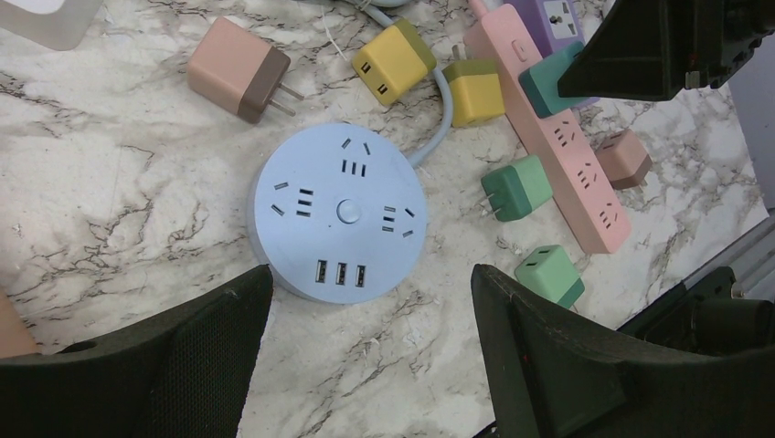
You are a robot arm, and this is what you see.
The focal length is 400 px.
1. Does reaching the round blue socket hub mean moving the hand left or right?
Left.
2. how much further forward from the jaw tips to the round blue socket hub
68 millimetres.
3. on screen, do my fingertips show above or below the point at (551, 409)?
Above.
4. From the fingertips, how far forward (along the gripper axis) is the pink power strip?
179 millimetres.
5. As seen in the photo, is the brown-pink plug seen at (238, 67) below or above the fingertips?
Above.
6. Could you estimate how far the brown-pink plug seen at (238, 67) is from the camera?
215 millimetres.
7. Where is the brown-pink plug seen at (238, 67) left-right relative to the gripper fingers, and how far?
Left 75 millimetres.
